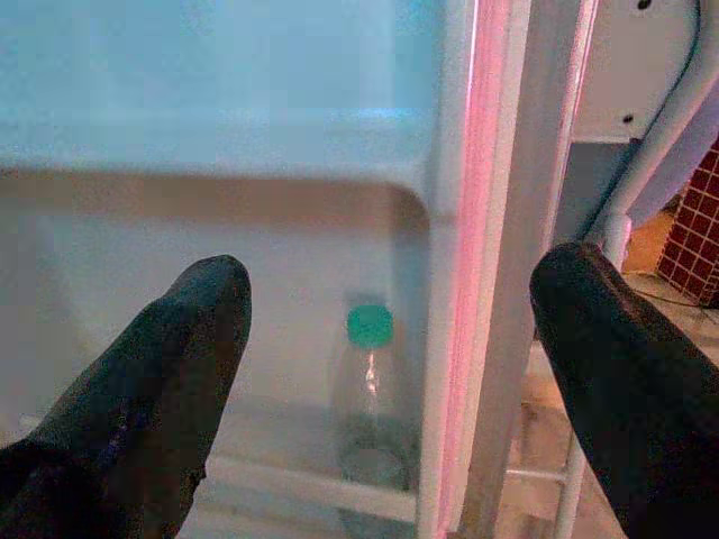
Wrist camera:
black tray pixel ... black tray not found
bottle (x, y) ... 369,409
